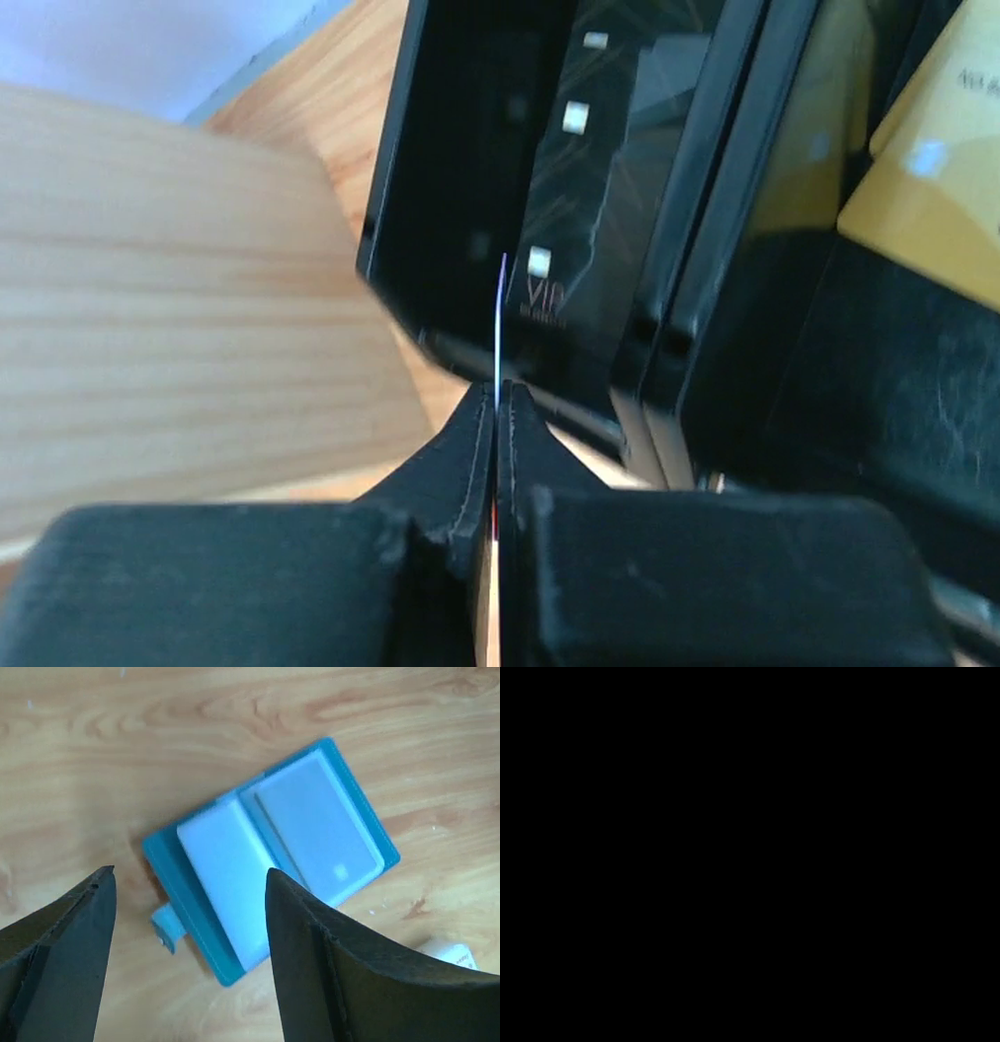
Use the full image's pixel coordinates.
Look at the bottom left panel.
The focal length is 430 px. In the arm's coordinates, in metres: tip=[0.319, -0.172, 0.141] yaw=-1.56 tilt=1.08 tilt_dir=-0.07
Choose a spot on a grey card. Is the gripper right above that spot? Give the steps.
Grey card: at (314, 828)
Going straight down, the gripper lands at: (157, 889)
Error right in the picture ~ 0.102 m
Error up in the picture ~ 0.042 m
Picture right, in the arm's axes = (cos(yaw), sin(yaw)) = (cos(-1.56), sin(-1.56)) = (0.011, -1.000)
Picture up, in the arm's axes = (-sin(yaw), cos(yaw)) = (1.000, 0.011)
Move = error right * picture right + error up * picture up = 0.102 * (0.011, -1.000) + 0.042 * (1.000, 0.011) = (0.043, -0.102) m
Goal = tip + move = (0.319, -0.172) + (0.043, -0.102) = (0.362, -0.274) m
Length of the move = sqrt(0.043**2 + (-0.102)**2) = 0.111 m
Lined up (within 0.02 m)? 0.111 >= 0.02, so no
